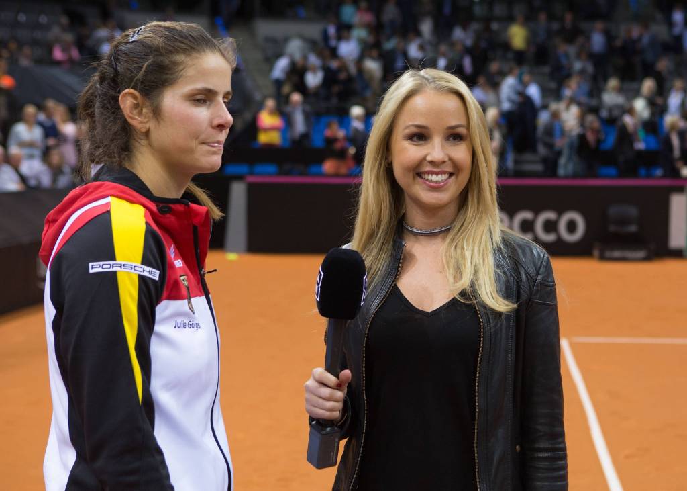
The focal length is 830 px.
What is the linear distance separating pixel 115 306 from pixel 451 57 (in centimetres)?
2190

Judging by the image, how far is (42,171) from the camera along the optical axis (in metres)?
14.9

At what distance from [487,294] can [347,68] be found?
1956 centimetres

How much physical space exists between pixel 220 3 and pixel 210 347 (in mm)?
28076

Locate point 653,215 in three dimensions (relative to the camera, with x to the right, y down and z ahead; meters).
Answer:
(5.71, -0.56, 15.27)

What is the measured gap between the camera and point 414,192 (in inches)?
106

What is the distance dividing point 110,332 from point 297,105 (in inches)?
690

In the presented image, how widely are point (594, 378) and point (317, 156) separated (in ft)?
36.7

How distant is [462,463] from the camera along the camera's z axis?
8.18ft

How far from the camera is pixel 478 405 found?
2459 millimetres

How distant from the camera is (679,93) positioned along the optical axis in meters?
20.6

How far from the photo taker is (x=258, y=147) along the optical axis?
58.8 feet

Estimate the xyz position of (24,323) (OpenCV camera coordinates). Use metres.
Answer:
(-3.84, 0.94, 9.98)

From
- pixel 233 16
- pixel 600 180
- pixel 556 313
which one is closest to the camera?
pixel 556 313

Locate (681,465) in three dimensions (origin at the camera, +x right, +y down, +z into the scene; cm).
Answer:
(225, 146, 551)

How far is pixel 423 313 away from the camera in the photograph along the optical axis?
256 cm

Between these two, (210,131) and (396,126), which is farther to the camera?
(396,126)

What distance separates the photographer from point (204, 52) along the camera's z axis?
2.11 m

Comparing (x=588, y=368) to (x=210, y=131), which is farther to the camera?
(x=588, y=368)

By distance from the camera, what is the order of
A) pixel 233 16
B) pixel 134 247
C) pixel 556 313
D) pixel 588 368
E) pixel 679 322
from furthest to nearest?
pixel 233 16, pixel 679 322, pixel 588 368, pixel 556 313, pixel 134 247

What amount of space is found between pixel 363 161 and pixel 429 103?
39 cm

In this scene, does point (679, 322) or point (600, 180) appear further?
point (600, 180)

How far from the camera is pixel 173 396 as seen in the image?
1.94 meters
